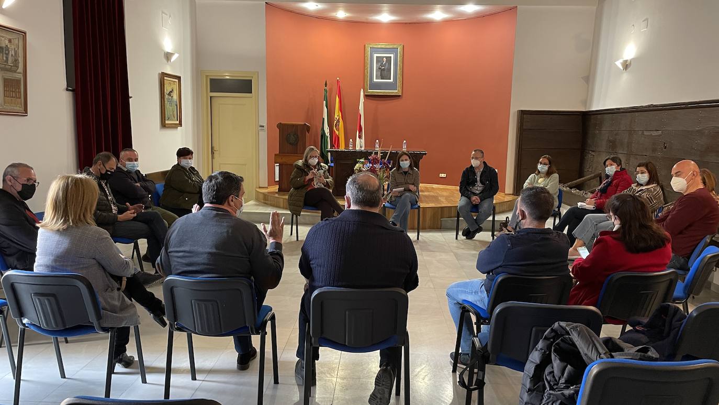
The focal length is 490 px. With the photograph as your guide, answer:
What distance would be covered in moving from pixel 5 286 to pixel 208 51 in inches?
267

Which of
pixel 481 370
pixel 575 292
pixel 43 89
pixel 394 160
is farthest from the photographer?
pixel 394 160

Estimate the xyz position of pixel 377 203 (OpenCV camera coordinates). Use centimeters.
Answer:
(9, 1, 248)

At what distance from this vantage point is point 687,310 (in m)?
3.48

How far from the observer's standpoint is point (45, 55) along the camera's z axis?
469 centimetres

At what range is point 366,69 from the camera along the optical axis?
372 inches

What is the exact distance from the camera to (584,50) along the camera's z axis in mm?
8320

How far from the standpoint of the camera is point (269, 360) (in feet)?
9.86

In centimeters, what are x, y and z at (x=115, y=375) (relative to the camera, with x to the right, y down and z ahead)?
(-136, 96, 275)

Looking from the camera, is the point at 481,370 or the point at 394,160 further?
the point at 394,160

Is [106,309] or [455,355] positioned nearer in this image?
[106,309]

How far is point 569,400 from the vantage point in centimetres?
149

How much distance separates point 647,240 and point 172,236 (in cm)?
244

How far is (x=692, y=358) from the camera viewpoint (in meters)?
2.08

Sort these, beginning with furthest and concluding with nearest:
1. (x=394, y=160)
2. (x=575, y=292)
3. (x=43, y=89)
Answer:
(x=394, y=160) > (x=43, y=89) > (x=575, y=292)

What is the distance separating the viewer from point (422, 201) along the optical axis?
750 centimetres

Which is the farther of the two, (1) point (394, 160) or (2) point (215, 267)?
(1) point (394, 160)

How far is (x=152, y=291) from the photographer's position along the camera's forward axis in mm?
4219

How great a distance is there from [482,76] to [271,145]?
161 inches

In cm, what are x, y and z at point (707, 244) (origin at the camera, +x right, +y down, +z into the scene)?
(276, 34, 392)

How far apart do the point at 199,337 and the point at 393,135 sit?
7062 mm

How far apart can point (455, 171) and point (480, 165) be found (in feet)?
10.9

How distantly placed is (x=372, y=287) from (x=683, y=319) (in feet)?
4.08
